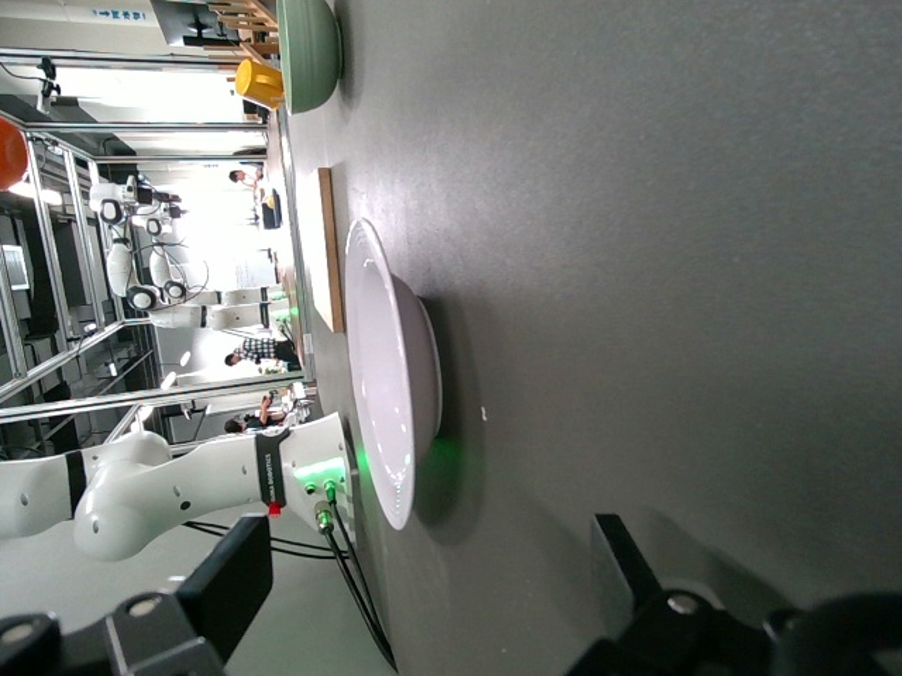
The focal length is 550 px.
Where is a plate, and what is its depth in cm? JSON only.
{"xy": [384, 400], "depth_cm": 44.5}
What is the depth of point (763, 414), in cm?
12.3
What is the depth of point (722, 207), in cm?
12.7
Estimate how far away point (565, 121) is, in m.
0.185
